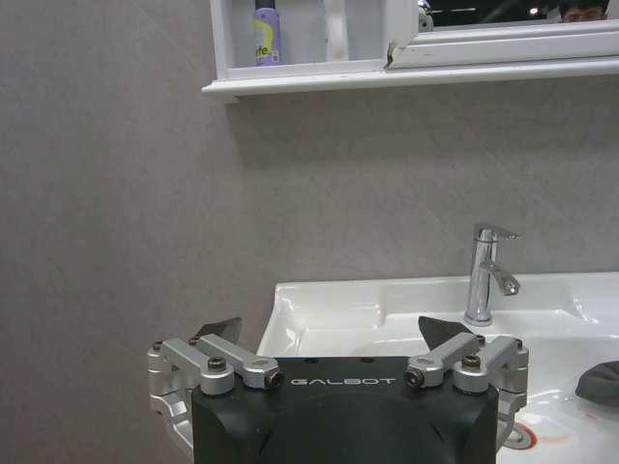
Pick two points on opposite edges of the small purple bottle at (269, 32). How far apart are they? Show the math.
Real span ≈ 4.0 cm
Opposite edges: (255, 33), (279, 32)
Span in pixels = sqrt((279 - 255)^2 + (33 - 32)^2) = 24 px
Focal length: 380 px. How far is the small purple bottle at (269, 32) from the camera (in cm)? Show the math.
Distance from the camera = focal length * real span / span in pixels = 380 * 4.0 / 24 = 63.3 cm
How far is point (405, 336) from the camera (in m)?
0.694
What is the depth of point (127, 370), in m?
0.856
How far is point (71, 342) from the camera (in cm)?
84.5
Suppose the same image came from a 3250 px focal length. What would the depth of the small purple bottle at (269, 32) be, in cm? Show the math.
Distance from the camera = focal length * real span / span in pixels = 3250 * 4.0 / 24 = 541.7 cm
